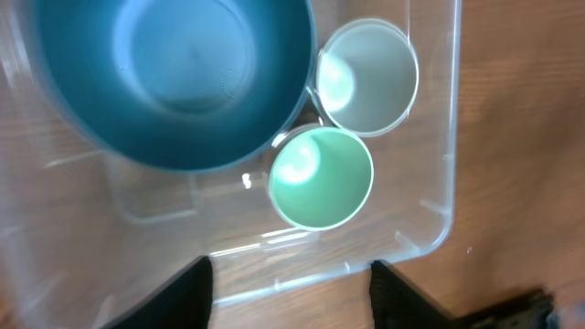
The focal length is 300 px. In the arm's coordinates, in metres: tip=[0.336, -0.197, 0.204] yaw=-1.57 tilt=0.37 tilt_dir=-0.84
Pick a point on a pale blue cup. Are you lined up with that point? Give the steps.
Pale blue cup: at (366, 78)
Spot straight below the gripper: (231, 154)
Offset right in the picture ≈ 0.117 m
Offset up in the picture ≈ 0.075 m
Picture right, in the arm's axes = (cos(yaw), sin(yaw)) = (cos(-1.57), sin(-1.57)) = (0.001, -1.000)
Picture up, in the arm's axes = (-sin(yaw), cos(yaw)) = (1.000, 0.001)
Move = offset right × picture right + offset up × picture up = 0.117 × (0.001, -1.000) + 0.075 × (1.000, 0.001) = (0.075, -0.117) m
New position = tip + move = (0.336, -0.197) + (0.075, -0.117) = (0.411, -0.314) m
Distance to move = √(0.075² + (-0.117)²) = 0.139 m
Lined up (within 0.02 m)? 0.139 ≥ 0.02, so no
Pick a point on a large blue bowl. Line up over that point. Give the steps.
Large blue bowl: at (174, 78)
Spot straight below the gripper: (231, 154)
Offset right in the picture ≈ -0.049 m
Offset up in the picture ≈ 0.072 m
Picture right, in the arm's axes = (cos(yaw), sin(yaw)) = (cos(-1.57), sin(-1.57)) = (0.001, -1.000)
Picture up, in the arm's axes = (-sin(yaw), cos(yaw)) = (1.000, 0.001)
Move = offset right × picture right + offset up × picture up = -0.049 × (0.001, -1.000) + 0.072 × (1.000, 0.001) = (0.072, 0.049) m
New position = tip + move = (0.336, -0.197) + (0.072, 0.049) = (0.408, -0.148) m
Distance to move = √(0.072² + 0.049²) = 0.087 m
Lined up to begin with (within 0.02 m)? 0.087 ≥ 0.02, so no
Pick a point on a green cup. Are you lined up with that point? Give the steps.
Green cup: at (321, 178)
Spot straight below the gripper: (231, 154)
Offset right in the picture ≈ 0.087 m
Offset up in the picture ≈ -0.023 m
Picture right, in the arm's axes = (cos(yaw), sin(yaw)) = (cos(-1.57), sin(-1.57)) = (0.001, -1.000)
Picture up, in the arm's axes = (-sin(yaw), cos(yaw)) = (1.000, 0.001)
Move = offset right × picture right + offset up × picture up = 0.087 × (0.001, -1.000) + (-0.023) × (1.000, 0.001) = (-0.023, -0.087) m
New position = tip + move = (0.336, -0.197) + (-0.023, -0.087) = (0.313, -0.284) m
Distance to move = √((-0.023)² + (-0.087)²) = 0.090 m
Lined up (within 0.02 m)? 0.090 ≥ 0.02, so no
